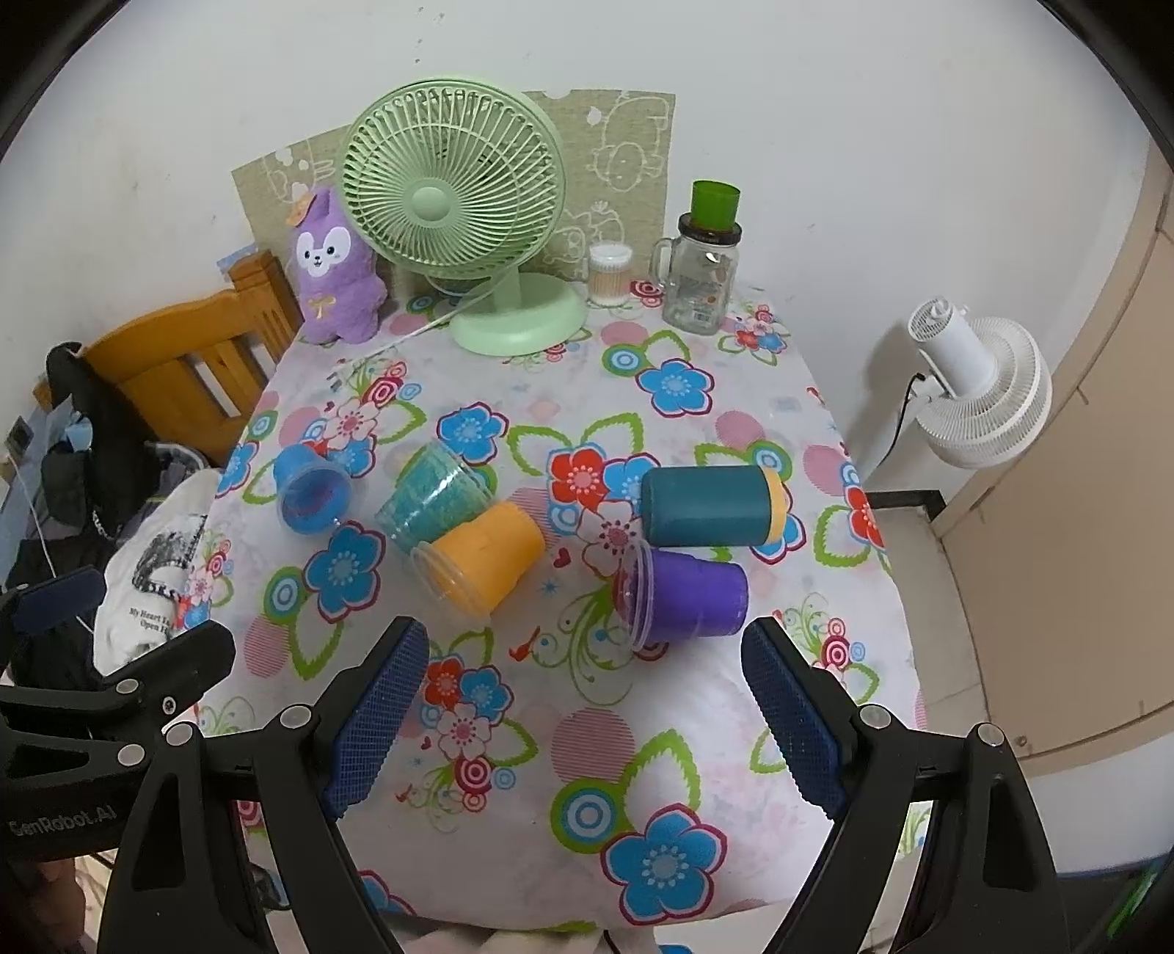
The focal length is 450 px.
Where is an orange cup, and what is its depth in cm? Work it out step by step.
Location: (478, 561)
Endpoints: (450, 531), (516, 583)
Apparent span = √((516 − 450)² + (583 − 531)²) = 84 px
Physical span ≈ 5.9 cm
Depth = focal length × physical span ÷ apparent span = 450 × 5.9 ÷ 84 = 31.6 cm
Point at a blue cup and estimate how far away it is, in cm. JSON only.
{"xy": [312, 485], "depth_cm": 36.2}
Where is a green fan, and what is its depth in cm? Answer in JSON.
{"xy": [454, 180], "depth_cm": 28.4}
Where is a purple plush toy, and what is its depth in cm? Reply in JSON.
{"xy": [340, 289], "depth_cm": 46.9}
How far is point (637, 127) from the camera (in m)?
0.408
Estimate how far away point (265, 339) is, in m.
0.559
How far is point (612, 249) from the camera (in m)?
0.509
